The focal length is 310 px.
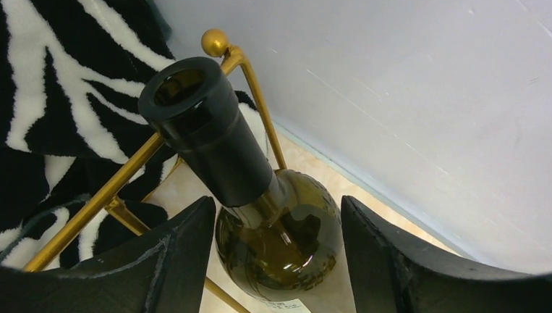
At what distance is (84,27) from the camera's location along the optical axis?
0.252 m

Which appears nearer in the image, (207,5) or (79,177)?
(79,177)

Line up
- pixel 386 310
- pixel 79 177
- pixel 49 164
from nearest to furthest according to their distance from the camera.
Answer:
pixel 386 310 → pixel 49 164 → pixel 79 177

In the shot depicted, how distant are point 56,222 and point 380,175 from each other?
0.339 meters

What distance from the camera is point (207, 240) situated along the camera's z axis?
13.4 cm

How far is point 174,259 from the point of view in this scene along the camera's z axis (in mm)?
92

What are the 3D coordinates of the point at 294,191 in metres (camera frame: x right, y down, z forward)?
(0.010, 0.018, 0.159)

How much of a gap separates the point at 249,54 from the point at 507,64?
211mm

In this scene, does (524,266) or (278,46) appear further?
(524,266)

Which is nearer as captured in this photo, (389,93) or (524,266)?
(389,93)

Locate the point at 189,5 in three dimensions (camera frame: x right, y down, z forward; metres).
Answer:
(-0.078, -0.137, 0.285)

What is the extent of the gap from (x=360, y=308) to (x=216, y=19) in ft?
0.869

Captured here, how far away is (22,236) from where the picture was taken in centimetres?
20.0

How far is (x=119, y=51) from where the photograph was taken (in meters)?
0.272

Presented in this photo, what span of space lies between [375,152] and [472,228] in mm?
188

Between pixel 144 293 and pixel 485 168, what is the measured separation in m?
0.336

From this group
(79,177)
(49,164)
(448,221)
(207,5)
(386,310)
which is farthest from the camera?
(448,221)

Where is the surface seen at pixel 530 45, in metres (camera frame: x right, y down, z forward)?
(0.161, -0.070, 0.196)

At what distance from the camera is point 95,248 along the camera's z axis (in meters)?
0.240

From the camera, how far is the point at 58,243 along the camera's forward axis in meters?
0.097

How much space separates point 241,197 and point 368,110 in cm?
21.8

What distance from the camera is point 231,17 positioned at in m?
0.277

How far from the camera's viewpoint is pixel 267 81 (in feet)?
1.086
